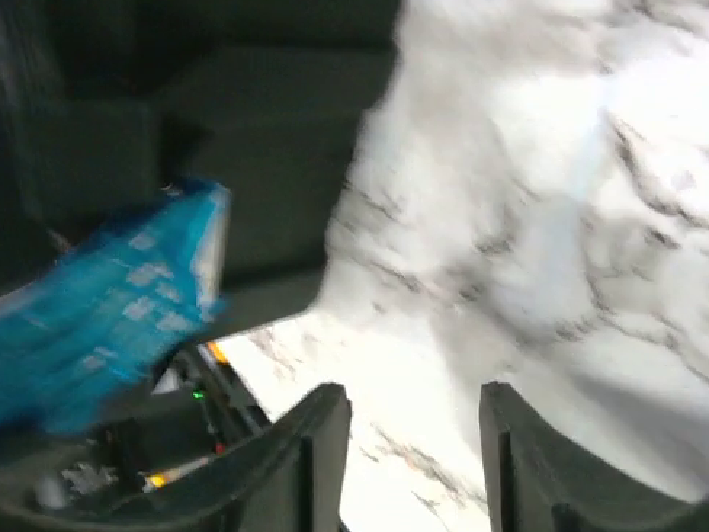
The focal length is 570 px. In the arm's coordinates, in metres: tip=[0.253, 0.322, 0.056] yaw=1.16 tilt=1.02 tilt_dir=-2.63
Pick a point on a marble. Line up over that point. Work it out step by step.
Marble: pixel (407, 451)
Spot straight below the gripper: (525, 358)
Offset right in the image ≈ -0.068 m
Offset up in the image ≈ -0.065 m
Image right, in the arm's axes = (cos(yaw), sin(yaw)) = (cos(1.16), sin(1.16)) = (0.399, 0.917)
Image up, in the arm's axes = (-sin(yaw), cos(yaw)) = (-0.917, 0.399)
Move = offset right × image right + offset up × image up = -0.068 × (0.399, 0.917) + (-0.065) × (-0.917, 0.399) = (0.032, -0.088) m
Goal = tip + move = (0.253, 0.322) + (0.032, -0.088) = (0.285, 0.234) m
Length of the move = √(0.032² + (-0.088)²) = 0.094 m
Already lined up (within 0.02 m)? 0.094 ≥ 0.02, so no
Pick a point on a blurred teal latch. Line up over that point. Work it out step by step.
Blurred teal latch: pixel (102, 320)
Spot straight below the gripper: (525, 358)
Offset right in the image ≈ -0.045 m
Offset up in the image ≈ 0.023 m
Image right, in the arm's axes = (cos(yaw), sin(yaw)) = (cos(1.16), sin(1.16)) = (0.399, 0.917)
Image up, in the arm's axes = (-sin(yaw), cos(yaw)) = (-0.917, 0.399)
Move = offset right × image right + offset up × image up = -0.045 × (0.399, 0.917) + 0.023 × (-0.917, 0.399) = (-0.039, -0.032) m
Goal = tip + move = (0.253, 0.322) + (-0.039, -0.032) = (0.214, 0.290) m
Length of the move = √((-0.039)² + (-0.032)²) = 0.050 m
Already lined up (within 0.02 m)? 0.050 ≥ 0.02, so no
